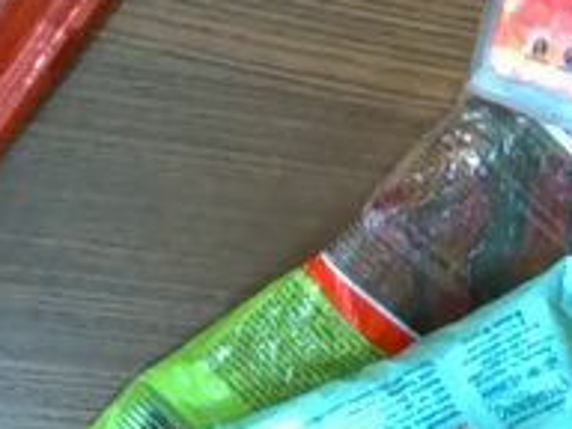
Estimate the distance between the camera and the point at (215,213). Answer in mm. Just the number. -> 276
What distance separates the point at (278,114) from the camera (mm)? Just the number. -> 270
I'm wondering how far the point at (242,266) is from the point at (278,114). Answer in mm. Just the number. -> 44
How far from the camera would you say the point at (338,370) is (mm)? Just the number. -> 264
